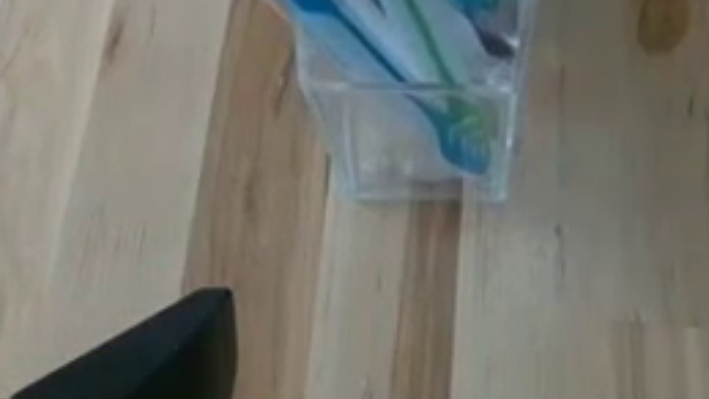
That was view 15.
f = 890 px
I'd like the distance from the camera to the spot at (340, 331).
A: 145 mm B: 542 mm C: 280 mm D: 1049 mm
C
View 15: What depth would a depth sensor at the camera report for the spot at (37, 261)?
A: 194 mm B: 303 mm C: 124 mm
B
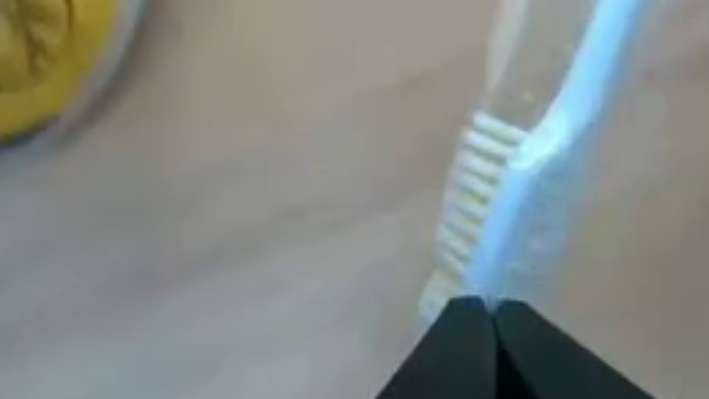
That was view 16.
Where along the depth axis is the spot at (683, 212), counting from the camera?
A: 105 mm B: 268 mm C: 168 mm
C
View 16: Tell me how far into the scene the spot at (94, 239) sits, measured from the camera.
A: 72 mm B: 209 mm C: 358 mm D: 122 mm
B
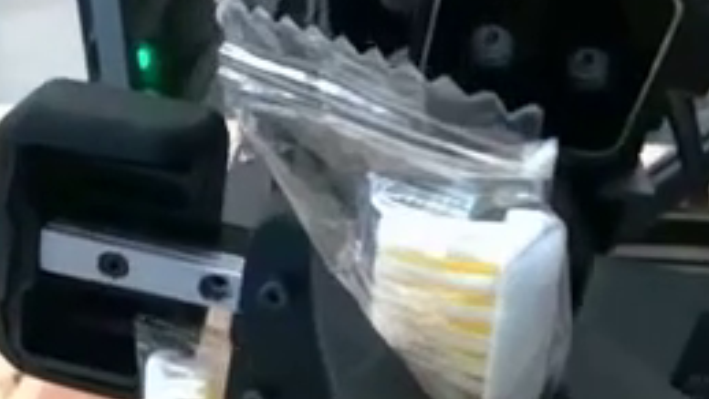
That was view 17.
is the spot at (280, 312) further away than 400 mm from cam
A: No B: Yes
A
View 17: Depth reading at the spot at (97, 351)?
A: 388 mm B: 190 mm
B
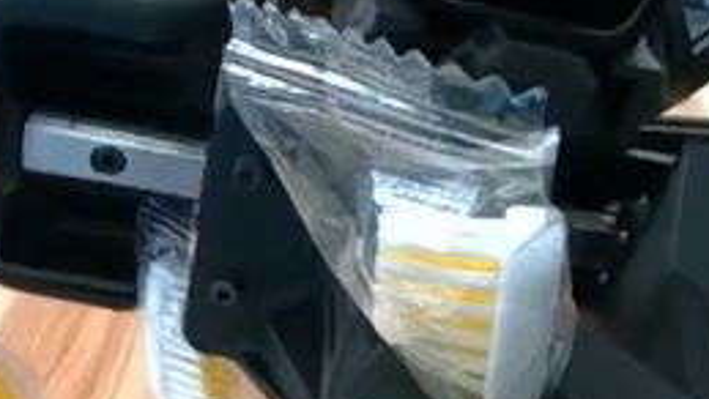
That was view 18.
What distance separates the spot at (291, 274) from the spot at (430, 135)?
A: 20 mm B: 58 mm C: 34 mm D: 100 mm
B
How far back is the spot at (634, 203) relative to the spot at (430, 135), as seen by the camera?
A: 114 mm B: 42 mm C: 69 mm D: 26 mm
C
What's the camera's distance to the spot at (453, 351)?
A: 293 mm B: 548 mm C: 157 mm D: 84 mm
D
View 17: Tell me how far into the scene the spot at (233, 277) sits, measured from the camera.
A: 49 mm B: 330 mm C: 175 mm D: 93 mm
C
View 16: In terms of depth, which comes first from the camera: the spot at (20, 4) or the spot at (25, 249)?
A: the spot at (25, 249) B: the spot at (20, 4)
B
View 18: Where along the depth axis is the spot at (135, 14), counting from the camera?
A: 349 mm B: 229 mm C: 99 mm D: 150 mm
D
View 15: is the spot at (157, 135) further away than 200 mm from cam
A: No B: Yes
B
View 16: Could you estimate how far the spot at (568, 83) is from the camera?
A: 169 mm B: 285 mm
A
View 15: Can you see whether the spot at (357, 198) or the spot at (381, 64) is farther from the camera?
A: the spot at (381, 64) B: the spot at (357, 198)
B
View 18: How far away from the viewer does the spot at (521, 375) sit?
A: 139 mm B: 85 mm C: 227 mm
B
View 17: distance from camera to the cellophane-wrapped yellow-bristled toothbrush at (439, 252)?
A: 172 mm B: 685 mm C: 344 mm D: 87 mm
D
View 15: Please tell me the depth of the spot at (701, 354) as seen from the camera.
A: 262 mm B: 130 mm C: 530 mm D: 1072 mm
A
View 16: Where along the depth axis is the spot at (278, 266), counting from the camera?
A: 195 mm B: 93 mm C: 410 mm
A
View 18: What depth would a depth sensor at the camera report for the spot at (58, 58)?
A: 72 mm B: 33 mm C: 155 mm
C
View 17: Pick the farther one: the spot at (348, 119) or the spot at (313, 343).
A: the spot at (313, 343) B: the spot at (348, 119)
A
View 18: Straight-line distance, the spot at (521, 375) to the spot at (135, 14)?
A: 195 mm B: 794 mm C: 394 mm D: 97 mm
D
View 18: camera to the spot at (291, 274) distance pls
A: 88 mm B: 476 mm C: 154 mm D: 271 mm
C
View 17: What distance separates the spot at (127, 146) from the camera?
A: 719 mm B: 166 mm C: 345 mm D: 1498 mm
B
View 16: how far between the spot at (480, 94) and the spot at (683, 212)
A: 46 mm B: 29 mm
A
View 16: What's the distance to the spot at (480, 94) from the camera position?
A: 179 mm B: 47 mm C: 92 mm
A
